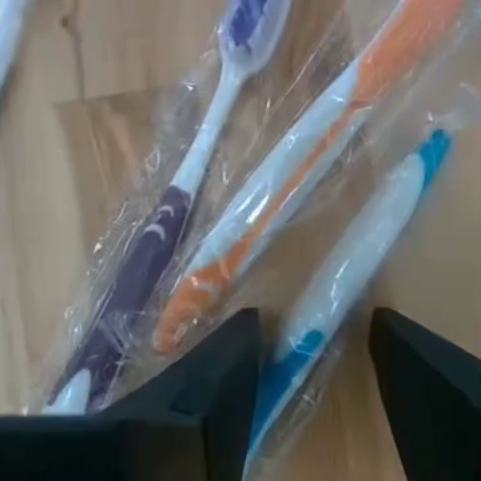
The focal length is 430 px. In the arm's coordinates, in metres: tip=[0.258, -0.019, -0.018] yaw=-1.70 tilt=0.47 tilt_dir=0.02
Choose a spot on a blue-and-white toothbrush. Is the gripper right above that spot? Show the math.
Blue-and-white toothbrush: at (356, 287)
Where the gripper would land: (324, 320)
Offset right in the picture ≈ 0.007 m
Offset up in the picture ≈ 0.008 m
Picture right, in the arm's axes = (cos(yaw), sin(yaw)) = (cos(-1.70), sin(-1.70)) = (-0.129, -0.992)
Picture up, in the arm's axes = (-sin(yaw), cos(yaw)) = (0.992, -0.129)
Move = offset right × picture right + offset up × picture up = 0.007 × (-0.129, -0.992) + 0.008 × (0.992, -0.129) = (0.007, -0.008) m
Target = tip + move = (0.258, -0.019) + (0.007, -0.008) = (0.265, -0.027) m
Length of the move = √(0.007² + (-0.008)²) = 0.011 m
Lined up (within 0.02 m)? 0.011 < 0.02, so yes
